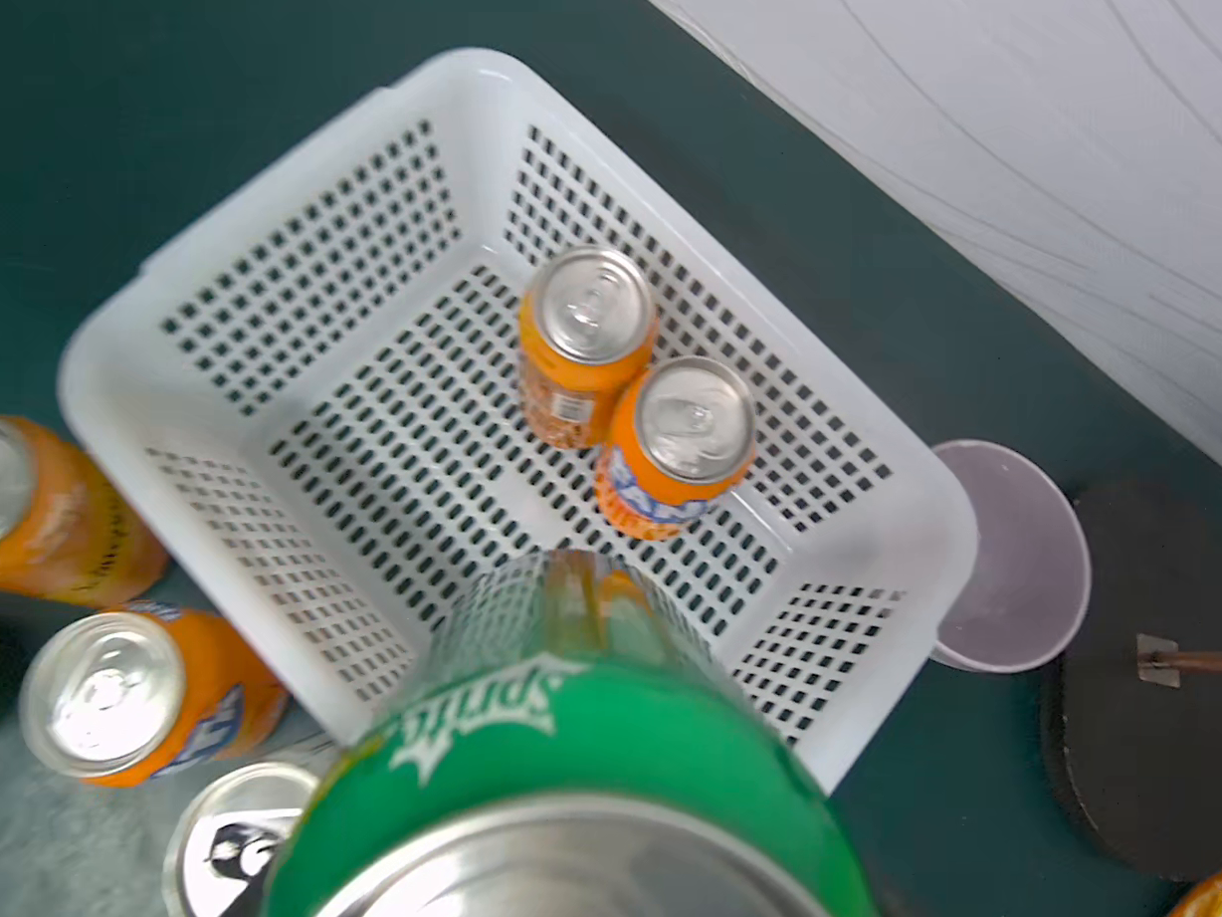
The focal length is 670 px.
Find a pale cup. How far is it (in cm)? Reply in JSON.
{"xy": [1010, 556], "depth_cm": 38.8}
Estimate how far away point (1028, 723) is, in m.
0.40
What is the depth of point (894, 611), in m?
0.30
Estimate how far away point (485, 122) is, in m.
0.35
